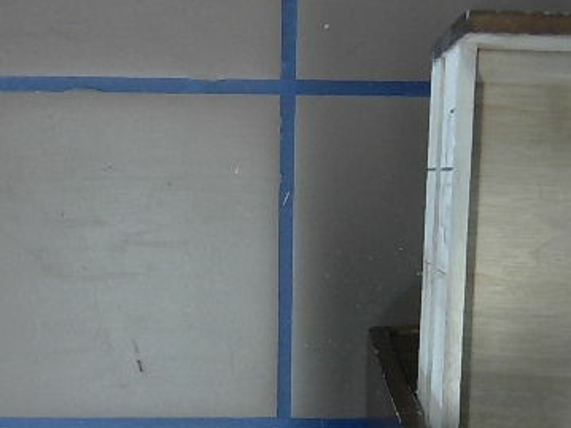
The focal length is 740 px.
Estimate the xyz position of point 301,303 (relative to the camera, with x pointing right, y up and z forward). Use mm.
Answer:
(11, -62, 512)

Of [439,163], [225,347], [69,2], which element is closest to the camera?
[439,163]

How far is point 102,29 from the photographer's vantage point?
0.49m

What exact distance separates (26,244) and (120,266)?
2.53 inches

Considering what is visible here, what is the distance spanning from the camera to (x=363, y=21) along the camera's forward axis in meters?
0.48

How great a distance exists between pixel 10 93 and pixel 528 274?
34.2cm

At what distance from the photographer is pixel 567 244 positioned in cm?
38.3

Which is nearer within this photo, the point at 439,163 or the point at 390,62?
the point at 439,163

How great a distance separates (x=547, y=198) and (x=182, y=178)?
236mm

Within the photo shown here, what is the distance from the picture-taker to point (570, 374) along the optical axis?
0.39 meters

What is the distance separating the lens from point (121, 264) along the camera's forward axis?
1.670ft

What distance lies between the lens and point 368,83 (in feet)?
1.61

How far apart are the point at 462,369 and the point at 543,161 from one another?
0.381 feet

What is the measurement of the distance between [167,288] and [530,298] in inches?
9.64

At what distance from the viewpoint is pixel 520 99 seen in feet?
1.25

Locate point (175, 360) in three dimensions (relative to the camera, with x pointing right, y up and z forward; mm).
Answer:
(-77, -103, 519)

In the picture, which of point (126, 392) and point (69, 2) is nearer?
point (69, 2)

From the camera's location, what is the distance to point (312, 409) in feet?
1.72

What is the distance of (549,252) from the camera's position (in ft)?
1.26

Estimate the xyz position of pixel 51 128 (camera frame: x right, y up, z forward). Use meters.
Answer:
(-0.153, 0.056, 0.496)

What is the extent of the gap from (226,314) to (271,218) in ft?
0.24

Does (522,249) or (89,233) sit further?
(89,233)

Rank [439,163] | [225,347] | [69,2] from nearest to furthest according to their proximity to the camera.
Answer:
[439,163], [69,2], [225,347]
